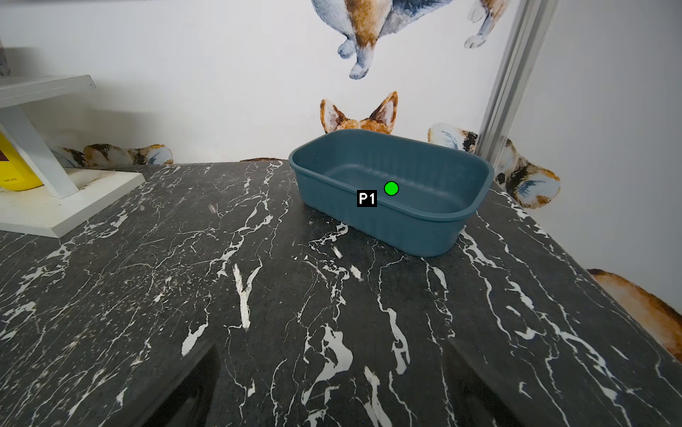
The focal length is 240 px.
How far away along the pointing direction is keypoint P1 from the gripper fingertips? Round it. approximately 12 in
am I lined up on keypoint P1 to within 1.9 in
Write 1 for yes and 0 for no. 0
